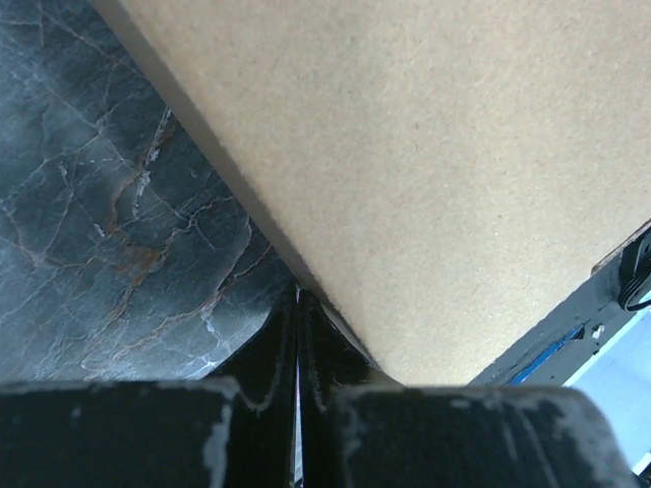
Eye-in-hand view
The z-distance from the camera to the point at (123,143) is 10cm.
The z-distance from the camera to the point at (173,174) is 11cm.
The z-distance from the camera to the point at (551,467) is 3cm.
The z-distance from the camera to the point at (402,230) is 12cm.
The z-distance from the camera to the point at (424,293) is 13cm.
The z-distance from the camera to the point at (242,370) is 8cm.
